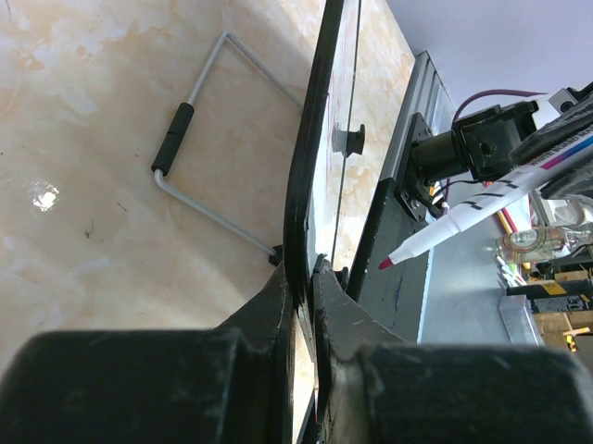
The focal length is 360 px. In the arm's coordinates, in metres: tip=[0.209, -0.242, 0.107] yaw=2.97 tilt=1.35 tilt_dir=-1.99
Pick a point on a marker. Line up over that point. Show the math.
Marker: pixel (559, 159)
Where the gripper would land: (183, 296)
Gap right in the picture ≈ 0.040 m
Gap up in the picture ≈ 0.032 m
Picture right, in the arm's axes = (cos(yaw), sin(yaw)) = (cos(2.97), sin(2.97)) = (-0.985, 0.171)
Picture up, in the arm's axes = (-sin(yaw), cos(yaw)) = (-0.171, -0.985)
Move = gap right · picture right + gap up · picture up = 0.040 · (-0.985, 0.171) + 0.032 · (-0.171, -0.985) = (-0.045, -0.025) m
Goal = tip + move = (0.209, -0.242) + (-0.045, -0.025) = (0.164, -0.267) m
Distance to move = √((-0.045)² + (-0.025)²) = 0.051 m
Lined up before the move (within 0.02 m)? 0.051 ≥ 0.02, so no
